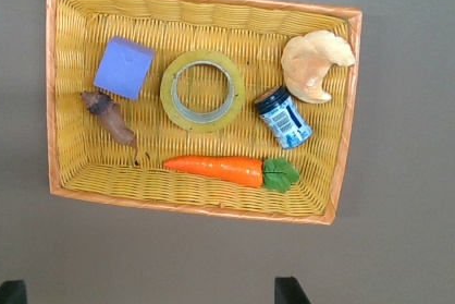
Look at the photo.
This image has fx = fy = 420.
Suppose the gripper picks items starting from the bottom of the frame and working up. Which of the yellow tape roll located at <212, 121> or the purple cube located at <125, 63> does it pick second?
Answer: The purple cube
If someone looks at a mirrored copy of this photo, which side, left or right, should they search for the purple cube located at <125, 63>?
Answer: Right
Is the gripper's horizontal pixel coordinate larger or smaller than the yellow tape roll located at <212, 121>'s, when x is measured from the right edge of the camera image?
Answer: Larger
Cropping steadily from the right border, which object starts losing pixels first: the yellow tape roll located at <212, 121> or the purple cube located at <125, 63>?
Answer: The yellow tape roll
